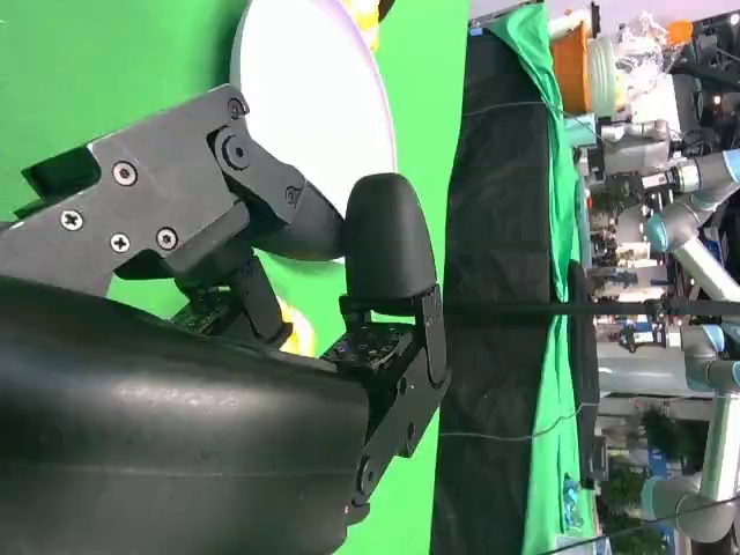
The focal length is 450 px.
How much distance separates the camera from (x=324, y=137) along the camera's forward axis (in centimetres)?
37.3

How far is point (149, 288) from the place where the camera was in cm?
23.4

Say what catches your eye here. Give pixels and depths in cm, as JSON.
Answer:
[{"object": "plate", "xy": [313, 104], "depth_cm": 36.3}]

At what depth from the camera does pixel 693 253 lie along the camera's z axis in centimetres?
104.5

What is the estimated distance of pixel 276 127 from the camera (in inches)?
12.67

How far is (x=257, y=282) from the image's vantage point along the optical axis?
0.455ft
